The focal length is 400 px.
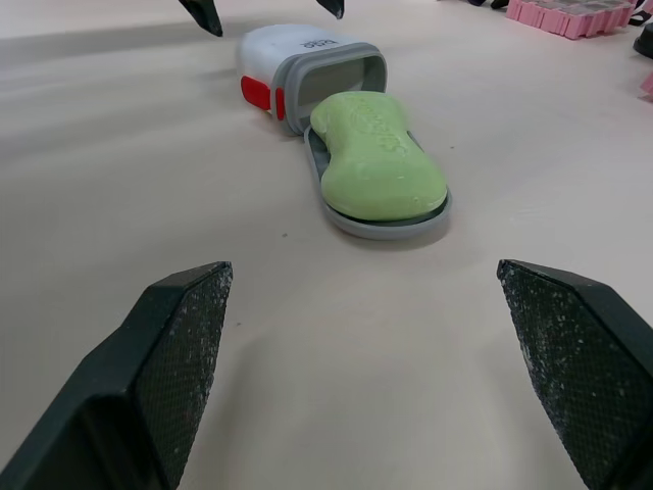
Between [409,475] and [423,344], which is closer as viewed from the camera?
[409,475]

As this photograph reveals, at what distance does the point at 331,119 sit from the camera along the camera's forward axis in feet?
0.63

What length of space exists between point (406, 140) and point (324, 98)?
2.83 inches

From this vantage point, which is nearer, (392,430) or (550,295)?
(550,295)

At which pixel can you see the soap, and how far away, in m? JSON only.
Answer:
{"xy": [377, 158], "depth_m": 0.158}

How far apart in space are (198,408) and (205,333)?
0.01 meters

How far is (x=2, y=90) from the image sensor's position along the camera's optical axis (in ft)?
0.82

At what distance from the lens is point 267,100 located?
0.22 m

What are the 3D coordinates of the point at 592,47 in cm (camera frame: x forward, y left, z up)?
(36.6, -24.5, 18.5)

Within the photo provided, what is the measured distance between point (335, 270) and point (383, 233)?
0.03 metres

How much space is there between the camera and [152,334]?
63mm

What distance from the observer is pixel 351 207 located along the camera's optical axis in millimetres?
158

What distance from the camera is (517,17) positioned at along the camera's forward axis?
42.1 cm

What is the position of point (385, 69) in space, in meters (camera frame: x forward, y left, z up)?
(0.231, -0.033, 0.102)

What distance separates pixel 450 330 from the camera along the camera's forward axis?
0.421 feet

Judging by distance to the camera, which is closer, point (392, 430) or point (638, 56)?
point (392, 430)

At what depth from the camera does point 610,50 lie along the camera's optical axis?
362mm

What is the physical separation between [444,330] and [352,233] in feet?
0.18
